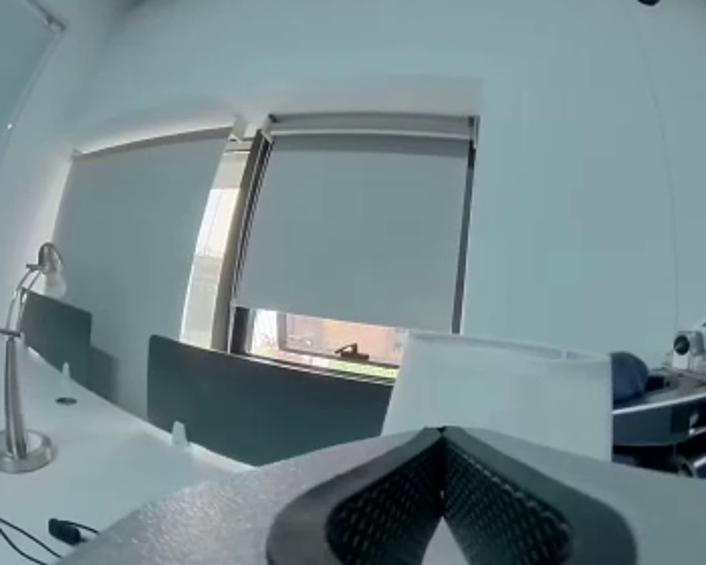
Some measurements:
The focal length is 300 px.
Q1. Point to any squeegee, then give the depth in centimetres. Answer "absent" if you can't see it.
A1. absent

